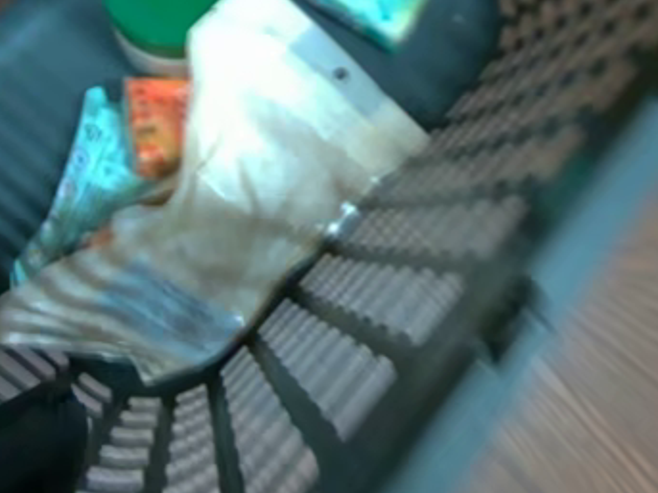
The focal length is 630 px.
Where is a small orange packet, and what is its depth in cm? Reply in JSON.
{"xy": [154, 96], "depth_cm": 35.1}
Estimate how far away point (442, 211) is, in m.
0.273
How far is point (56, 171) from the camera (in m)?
0.365
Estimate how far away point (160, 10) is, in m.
0.318
